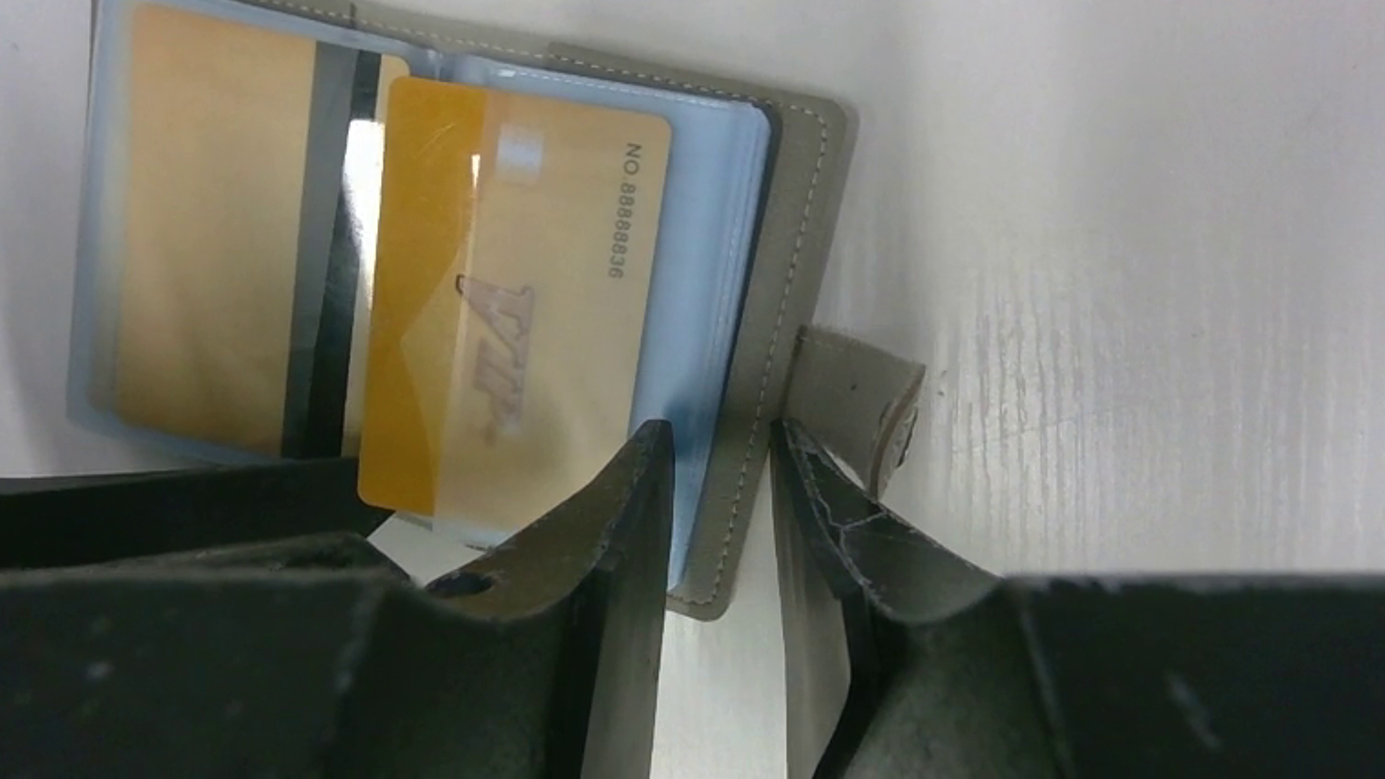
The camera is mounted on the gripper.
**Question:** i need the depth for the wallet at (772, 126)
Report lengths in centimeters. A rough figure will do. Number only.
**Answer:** 14

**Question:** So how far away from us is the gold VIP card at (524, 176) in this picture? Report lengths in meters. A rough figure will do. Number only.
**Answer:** 0.15

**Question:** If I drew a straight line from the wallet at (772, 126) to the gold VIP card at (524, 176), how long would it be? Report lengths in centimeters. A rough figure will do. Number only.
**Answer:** 5

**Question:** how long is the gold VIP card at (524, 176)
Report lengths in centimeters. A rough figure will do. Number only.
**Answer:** 9

